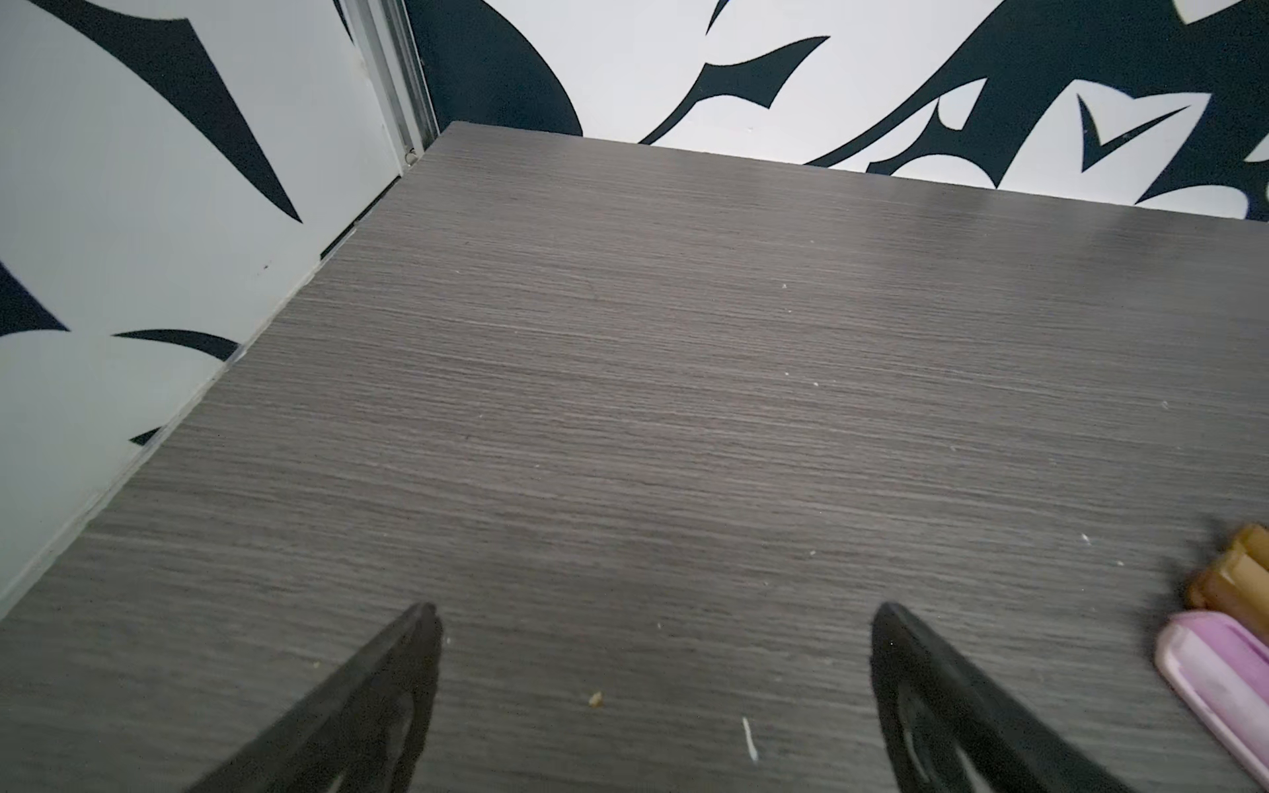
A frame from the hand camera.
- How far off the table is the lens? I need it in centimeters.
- 17.0 centimetres
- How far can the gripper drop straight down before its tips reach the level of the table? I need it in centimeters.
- 6.6 centimetres
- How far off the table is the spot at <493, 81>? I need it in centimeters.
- 2.6 centimetres
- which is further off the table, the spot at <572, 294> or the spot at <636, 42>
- the spot at <636, 42>
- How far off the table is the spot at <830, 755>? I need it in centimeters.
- 0.0 centimetres
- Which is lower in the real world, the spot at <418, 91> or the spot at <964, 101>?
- the spot at <418, 91>
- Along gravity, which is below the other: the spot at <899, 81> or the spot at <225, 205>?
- the spot at <225, 205>
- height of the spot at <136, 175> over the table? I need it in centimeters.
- 4.8 centimetres
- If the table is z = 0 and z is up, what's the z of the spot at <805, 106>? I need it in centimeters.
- 3.2 centimetres
